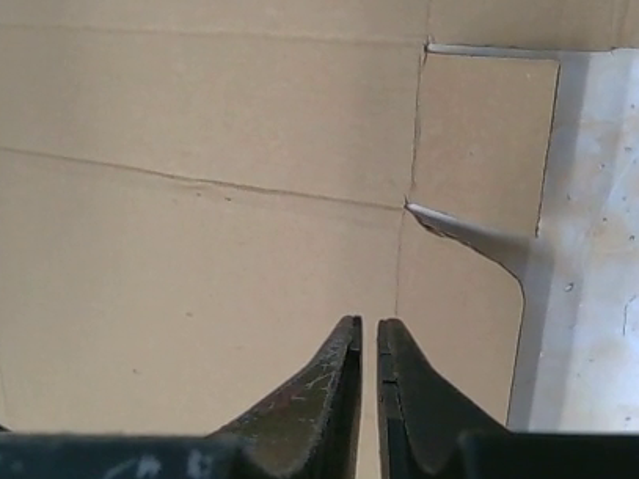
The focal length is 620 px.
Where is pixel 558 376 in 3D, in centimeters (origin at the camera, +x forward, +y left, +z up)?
(22.2, -8.9, -5.1)

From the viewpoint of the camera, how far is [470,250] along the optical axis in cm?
22.6

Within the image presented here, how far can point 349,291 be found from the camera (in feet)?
0.839

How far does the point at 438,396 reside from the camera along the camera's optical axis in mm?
94

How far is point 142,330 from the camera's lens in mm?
321

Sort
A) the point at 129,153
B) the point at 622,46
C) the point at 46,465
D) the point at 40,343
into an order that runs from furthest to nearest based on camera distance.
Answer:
the point at 40,343, the point at 129,153, the point at 622,46, the point at 46,465

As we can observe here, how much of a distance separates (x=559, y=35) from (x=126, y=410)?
0.932 ft

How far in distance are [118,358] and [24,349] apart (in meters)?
0.076

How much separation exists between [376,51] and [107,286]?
18.7 cm

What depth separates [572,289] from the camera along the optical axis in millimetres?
212

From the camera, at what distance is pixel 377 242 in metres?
0.245

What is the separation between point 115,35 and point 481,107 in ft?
0.553

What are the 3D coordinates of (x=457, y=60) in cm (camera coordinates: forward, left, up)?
(21.3, -4.8, 6.3)

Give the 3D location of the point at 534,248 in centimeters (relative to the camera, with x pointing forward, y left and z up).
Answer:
(21.5, -7.7, -0.3)

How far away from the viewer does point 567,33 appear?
0.193m

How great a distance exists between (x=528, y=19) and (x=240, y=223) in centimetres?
14.4

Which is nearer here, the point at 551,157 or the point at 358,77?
the point at 551,157

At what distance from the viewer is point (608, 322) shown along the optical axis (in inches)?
8.20

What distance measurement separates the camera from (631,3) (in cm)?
18.2

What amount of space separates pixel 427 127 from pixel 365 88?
2.9cm

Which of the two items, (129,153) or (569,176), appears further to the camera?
(129,153)

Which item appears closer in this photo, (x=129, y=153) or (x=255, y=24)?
(x=255, y=24)

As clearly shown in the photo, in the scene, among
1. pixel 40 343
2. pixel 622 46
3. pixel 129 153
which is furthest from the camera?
pixel 40 343
